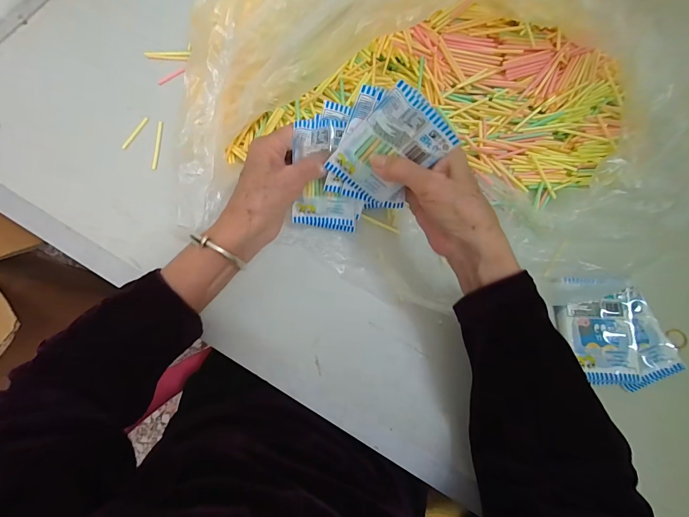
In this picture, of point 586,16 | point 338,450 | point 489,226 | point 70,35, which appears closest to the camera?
point 489,226

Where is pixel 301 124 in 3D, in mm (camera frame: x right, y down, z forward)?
(-39, -122, 303)

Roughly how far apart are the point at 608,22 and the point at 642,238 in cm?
24.2

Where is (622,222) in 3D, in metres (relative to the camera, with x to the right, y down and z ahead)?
(0.302, -0.039, 0.363)

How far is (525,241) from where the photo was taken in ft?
1.172

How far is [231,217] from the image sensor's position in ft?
0.870

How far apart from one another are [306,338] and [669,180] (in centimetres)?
42.9

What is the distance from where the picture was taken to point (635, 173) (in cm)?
36.1

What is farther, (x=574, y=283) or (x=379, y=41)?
(x=379, y=41)

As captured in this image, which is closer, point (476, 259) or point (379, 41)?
point (476, 259)

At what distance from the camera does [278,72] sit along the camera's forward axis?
318 mm

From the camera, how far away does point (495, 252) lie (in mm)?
251

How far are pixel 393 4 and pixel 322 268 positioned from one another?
9.81 inches

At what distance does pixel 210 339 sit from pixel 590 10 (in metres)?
0.553

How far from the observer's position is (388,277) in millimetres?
361

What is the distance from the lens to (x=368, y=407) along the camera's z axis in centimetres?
33.4

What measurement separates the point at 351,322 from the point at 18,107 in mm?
489

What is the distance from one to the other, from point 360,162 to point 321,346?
0.189m

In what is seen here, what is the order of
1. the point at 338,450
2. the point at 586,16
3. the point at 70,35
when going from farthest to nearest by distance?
the point at 70,35, the point at 586,16, the point at 338,450

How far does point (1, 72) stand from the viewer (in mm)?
423

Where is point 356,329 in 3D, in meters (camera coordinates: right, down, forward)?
(0.012, 0.075, 0.353)

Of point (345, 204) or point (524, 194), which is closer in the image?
point (345, 204)

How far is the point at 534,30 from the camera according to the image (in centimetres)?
40.5
